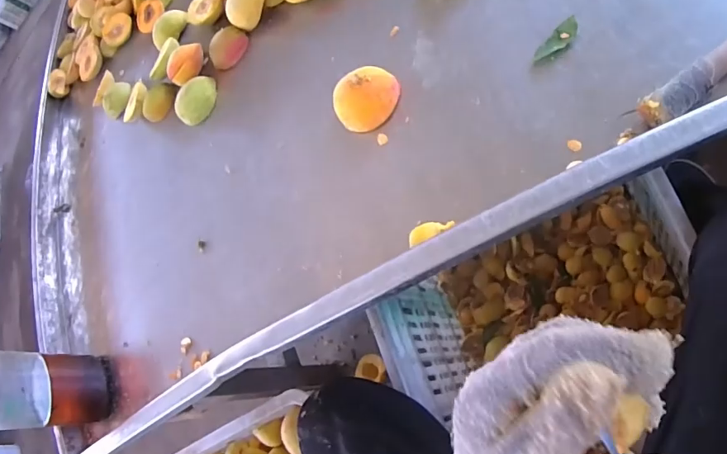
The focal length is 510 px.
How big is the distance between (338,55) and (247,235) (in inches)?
8.32

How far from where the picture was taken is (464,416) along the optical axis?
201 millimetres

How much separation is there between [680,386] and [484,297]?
0.44 meters

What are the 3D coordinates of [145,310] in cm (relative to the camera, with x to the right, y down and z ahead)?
(-29.5, 9.8, 62.2)

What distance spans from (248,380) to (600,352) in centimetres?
56.2

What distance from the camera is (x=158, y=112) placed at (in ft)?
2.18

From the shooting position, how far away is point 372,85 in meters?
0.45

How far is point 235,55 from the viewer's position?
24.51 inches

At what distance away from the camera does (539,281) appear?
0.71 meters

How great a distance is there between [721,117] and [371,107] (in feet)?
0.97

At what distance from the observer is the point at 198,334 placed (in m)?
0.56

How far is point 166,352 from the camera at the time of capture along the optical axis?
0.59 metres

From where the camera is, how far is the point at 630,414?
188mm

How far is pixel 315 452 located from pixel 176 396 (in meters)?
0.16

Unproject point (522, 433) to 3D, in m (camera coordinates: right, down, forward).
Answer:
(0.059, 0.080, 0.177)

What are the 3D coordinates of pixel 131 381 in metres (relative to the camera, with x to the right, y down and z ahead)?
(-0.332, 0.193, 0.626)

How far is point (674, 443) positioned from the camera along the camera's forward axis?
28.8 centimetres
